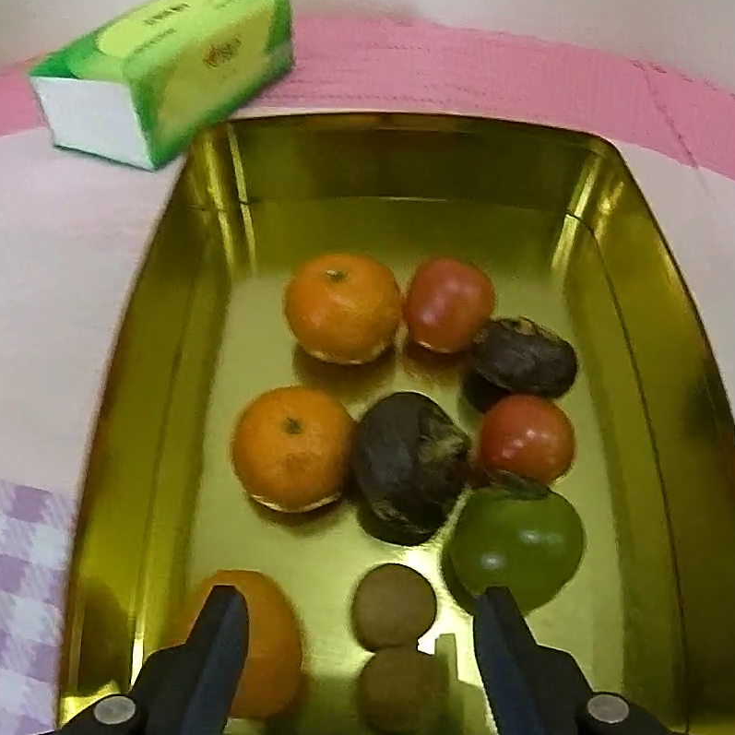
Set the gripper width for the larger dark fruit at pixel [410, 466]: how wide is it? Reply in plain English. That'd be about 3.6 cm.
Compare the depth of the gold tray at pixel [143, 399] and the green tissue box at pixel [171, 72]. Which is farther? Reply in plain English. That would be the green tissue box.
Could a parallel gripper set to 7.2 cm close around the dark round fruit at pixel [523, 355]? Yes
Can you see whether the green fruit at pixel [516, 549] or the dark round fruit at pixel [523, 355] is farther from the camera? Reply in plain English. The dark round fruit, it's more distant.
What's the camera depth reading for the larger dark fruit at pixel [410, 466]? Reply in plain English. It's 14.8 cm away.
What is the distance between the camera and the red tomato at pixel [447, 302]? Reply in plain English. Close to 18.4 cm.
